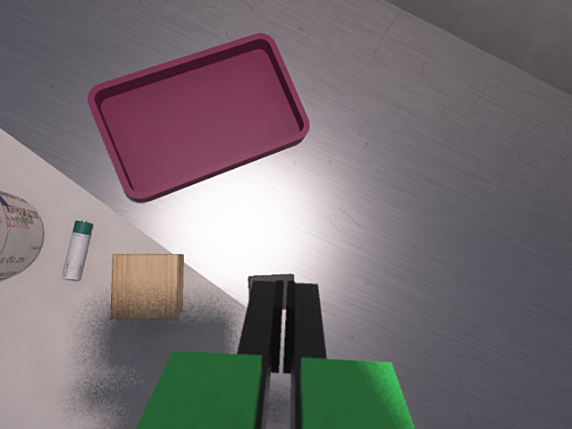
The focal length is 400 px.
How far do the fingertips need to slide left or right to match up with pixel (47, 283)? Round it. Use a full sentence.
Laterally, pixel (47, 283) lies away from the gripper tips by 21 cm to the left.

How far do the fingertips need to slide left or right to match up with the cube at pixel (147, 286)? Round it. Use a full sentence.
Laterally, the cube at pixel (147, 286) lies away from the gripper tips by 11 cm to the left.

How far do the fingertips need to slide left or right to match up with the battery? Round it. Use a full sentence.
Laterally, the battery lies away from the gripper tips by 18 cm to the left.

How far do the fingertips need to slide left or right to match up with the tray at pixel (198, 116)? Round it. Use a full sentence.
Laterally, the tray lies away from the gripper tips by 9 cm to the left.

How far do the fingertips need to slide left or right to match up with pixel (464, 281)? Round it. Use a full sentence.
Laterally, pixel (464, 281) lies away from the gripper tips by 18 cm to the right.

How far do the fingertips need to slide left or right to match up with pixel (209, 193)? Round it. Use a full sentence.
Laterally, pixel (209, 193) lies away from the gripper tips by 8 cm to the left.

